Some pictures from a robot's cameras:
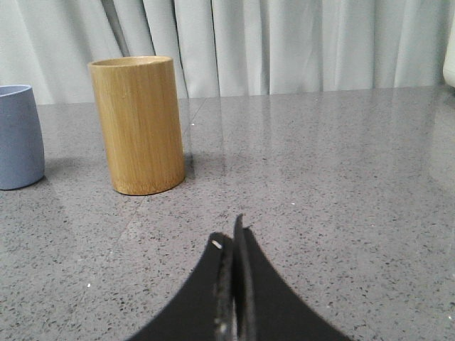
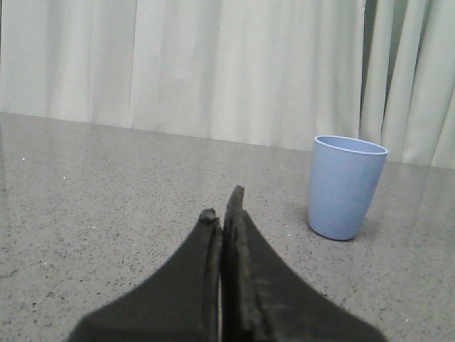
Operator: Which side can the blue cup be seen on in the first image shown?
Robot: Left.
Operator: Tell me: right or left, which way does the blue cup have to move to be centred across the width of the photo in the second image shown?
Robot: Left.
